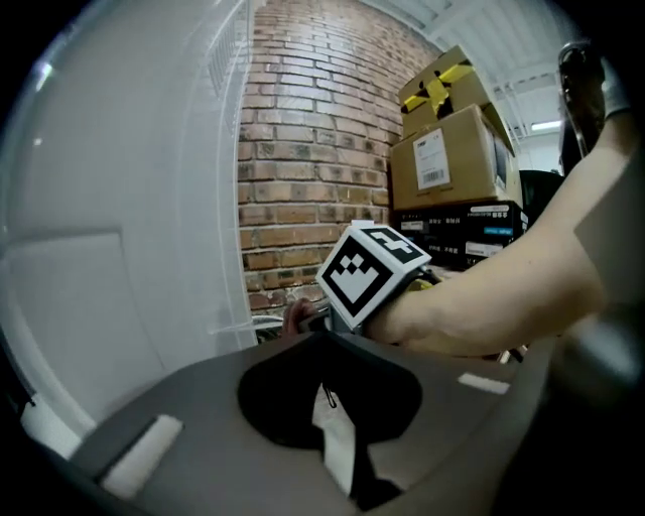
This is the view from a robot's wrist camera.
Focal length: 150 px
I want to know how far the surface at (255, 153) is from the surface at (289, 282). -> The segment joining the surface at (255, 153) and the surface at (289, 282) has a length of 38.6 cm.
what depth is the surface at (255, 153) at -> The range from the camera to the surface at (255, 153) is 36.1 cm.
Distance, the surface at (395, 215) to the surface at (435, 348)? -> distance from the surface at (395, 215) to the surface at (435, 348) is roughly 51.5 cm
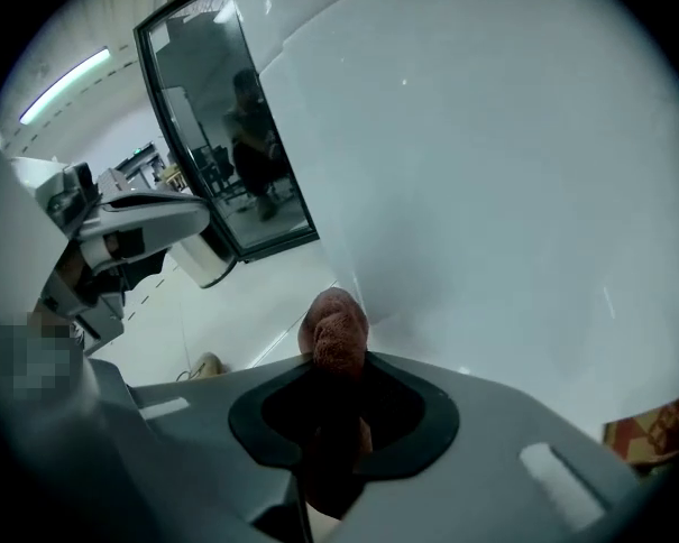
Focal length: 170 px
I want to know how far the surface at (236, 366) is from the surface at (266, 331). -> The segment joining the surface at (236, 366) and the surface at (266, 331) has a length of 12.6 cm.
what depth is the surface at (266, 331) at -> The range from the camera to the surface at (266, 331) is 43.9 cm.
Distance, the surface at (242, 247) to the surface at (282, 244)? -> distance from the surface at (242, 247) to the surface at (282, 244) is roughly 16.8 cm
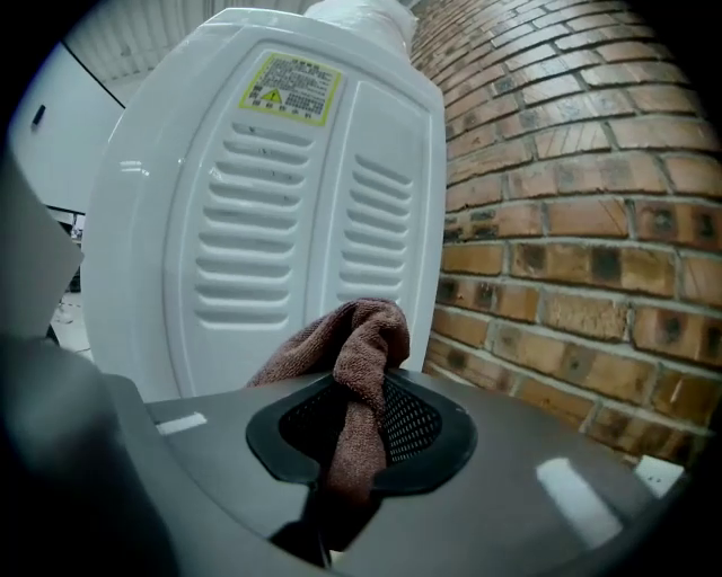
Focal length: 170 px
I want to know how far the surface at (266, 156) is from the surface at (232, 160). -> The segment joining the surface at (266, 156) and the surface at (232, 160) has a length of 1.9 cm.
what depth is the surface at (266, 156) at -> The range from the camera to the surface at (266, 156) is 7.6 cm.
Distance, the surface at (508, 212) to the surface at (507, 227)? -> distance from the surface at (508, 212) to the surface at (507, 227) is roughly 2.4 cm
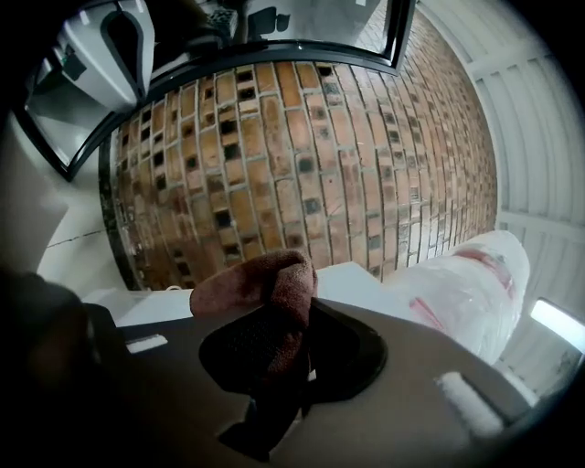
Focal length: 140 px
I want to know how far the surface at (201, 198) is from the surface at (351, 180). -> The segment joining the surface at (201, 198) and the surface at (351, 180) has a length of 41.0 cm.
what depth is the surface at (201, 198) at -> The range from the camera to the surface at (201, 198) is 32.8 cm.
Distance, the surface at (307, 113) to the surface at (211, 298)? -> distance from the surface at (307, 113) to the surface at (211, 298) is roughly 43.7 cm
